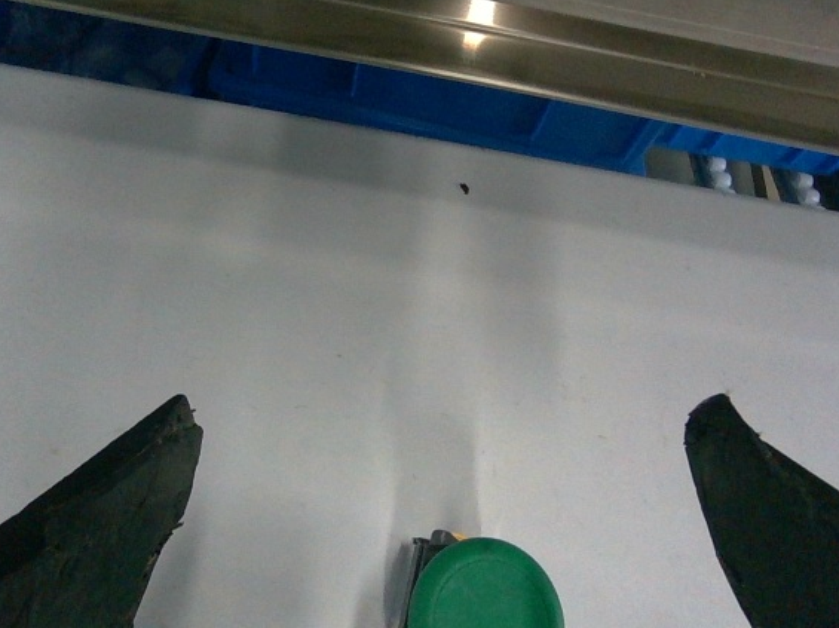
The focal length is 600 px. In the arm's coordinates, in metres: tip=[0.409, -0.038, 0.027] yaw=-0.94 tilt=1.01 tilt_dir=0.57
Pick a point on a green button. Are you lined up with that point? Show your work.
Green button: pixel (484, 585)
Spot straight below the gripper: (379, 506)
Gap right in the image ≈ 0.019 m
Gap up in the image ≈ -0.026 m
Image right, in the arm's axes = (cos(yaw), sin(yaw)) = (cos(-0.94), sin(-0.94)) = (0.590, -0.808)
Image up, in the arm's axes = (-sin(yaw), cos(yaw)) = (0.808, 0.590)
Move = gap right × image right + gap up × image up = 0.019 × (0.590, -0.808) + (-0.026) × (0.808, 0.590) = (-0.010, -0.031) m
New position = tip + move = (0.409, -0.038) + (-0.010, -0.031) = (0.399, -0.069) m
Length of the move = √((-0.010)² + (-0.031)²) = 0.033 m
Lined up (within 0.02 m)? 0.033 ≥ 0.02, so no
